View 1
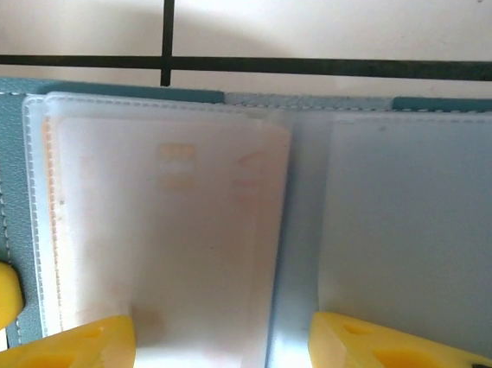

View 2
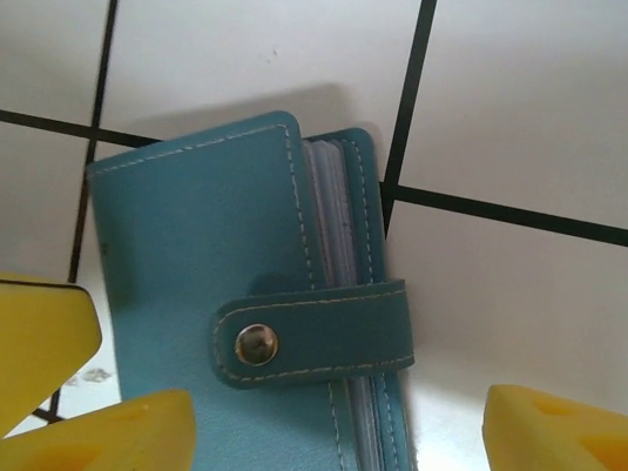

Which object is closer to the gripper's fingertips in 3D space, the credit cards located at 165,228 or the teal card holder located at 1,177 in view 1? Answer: The credit cards
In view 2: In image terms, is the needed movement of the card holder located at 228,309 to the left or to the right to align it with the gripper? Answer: Right
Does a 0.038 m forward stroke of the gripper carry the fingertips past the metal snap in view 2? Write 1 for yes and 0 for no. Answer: 1
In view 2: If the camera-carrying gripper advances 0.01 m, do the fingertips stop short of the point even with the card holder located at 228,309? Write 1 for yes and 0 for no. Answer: 1
